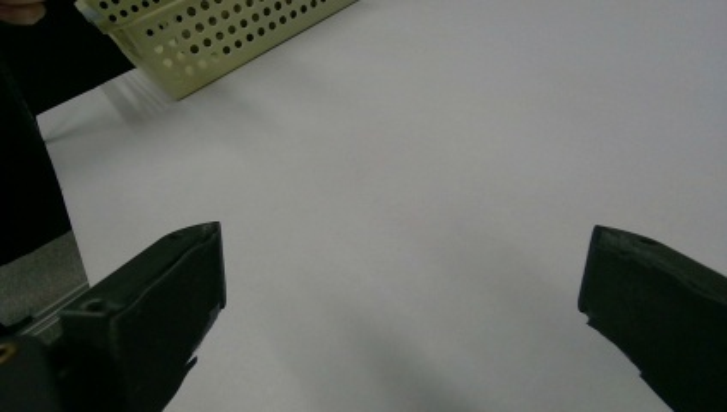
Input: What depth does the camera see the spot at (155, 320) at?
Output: 6 cm or so.
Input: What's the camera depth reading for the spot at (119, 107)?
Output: Roughly 42 cm.
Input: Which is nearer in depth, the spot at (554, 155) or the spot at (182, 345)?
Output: The spot at (182, 345), it seems.
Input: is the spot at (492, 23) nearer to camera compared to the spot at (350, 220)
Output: no
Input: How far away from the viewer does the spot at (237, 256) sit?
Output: That's 23 cm.
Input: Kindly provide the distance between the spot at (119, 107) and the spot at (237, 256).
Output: Somewhere around 31 cm.
